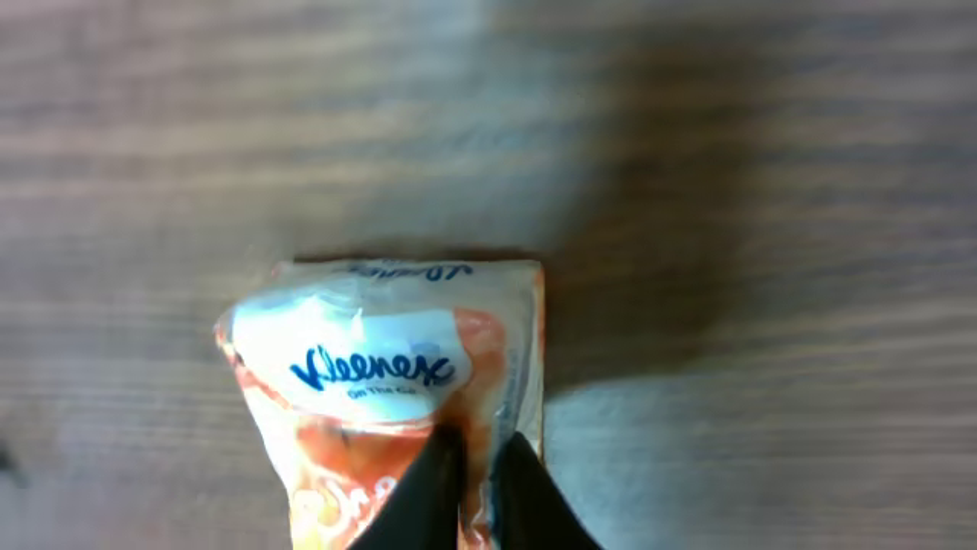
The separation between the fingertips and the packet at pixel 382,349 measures 3.2 cm.
